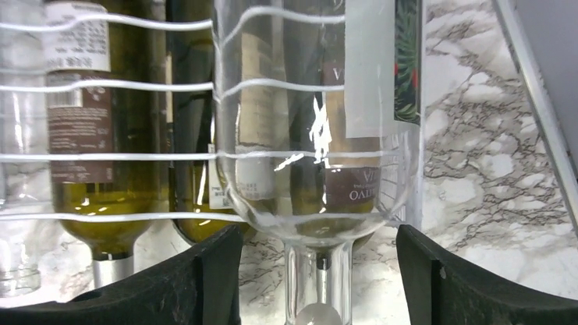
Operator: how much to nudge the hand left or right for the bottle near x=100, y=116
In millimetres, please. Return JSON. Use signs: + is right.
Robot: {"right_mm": -160}
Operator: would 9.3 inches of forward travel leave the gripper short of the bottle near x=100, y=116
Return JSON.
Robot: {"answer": false}
